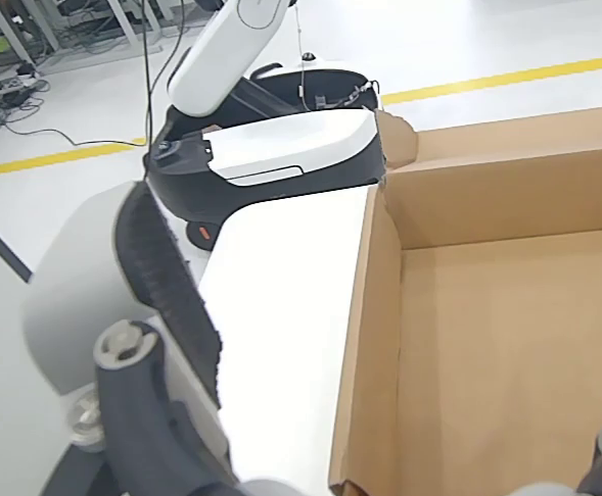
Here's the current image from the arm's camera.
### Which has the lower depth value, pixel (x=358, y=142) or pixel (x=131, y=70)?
Pixel (x=358, y=142).

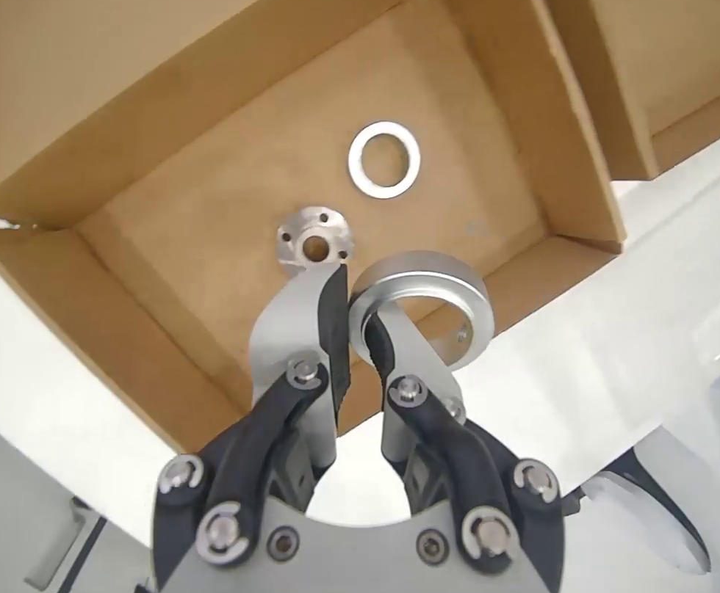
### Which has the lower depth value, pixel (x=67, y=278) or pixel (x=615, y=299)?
Pixel (x=67, y=278).

